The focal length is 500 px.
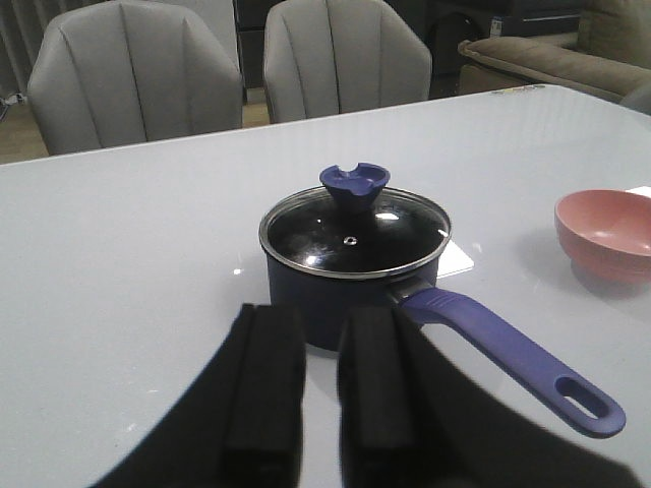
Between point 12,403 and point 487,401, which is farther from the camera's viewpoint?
point 12,403

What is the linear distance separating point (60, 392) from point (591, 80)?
154.0cm

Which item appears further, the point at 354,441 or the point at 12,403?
the point at 12,403

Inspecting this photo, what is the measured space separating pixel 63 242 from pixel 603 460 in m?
0.636

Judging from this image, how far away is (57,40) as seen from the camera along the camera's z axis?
1131mm

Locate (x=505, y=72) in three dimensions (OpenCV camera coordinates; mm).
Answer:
(620, -517, 1743)

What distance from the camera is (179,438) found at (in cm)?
6.9

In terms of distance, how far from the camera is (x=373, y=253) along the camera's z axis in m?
0.399

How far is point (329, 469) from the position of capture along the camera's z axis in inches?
13.56

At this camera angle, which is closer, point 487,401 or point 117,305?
point 487,401

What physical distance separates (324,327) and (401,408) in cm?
34.3

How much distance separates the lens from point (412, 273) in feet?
1.284

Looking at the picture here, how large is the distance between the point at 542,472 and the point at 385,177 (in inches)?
14.78

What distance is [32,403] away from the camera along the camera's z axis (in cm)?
39.7

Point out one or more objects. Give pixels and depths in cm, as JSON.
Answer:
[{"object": "pot", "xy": [326, 289], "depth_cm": 39.5}]

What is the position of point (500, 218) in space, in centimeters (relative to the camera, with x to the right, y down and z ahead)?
(21.7, -0.4, 62.4)

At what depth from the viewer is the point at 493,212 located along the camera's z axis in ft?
2.090

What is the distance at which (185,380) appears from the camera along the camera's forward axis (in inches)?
16.29
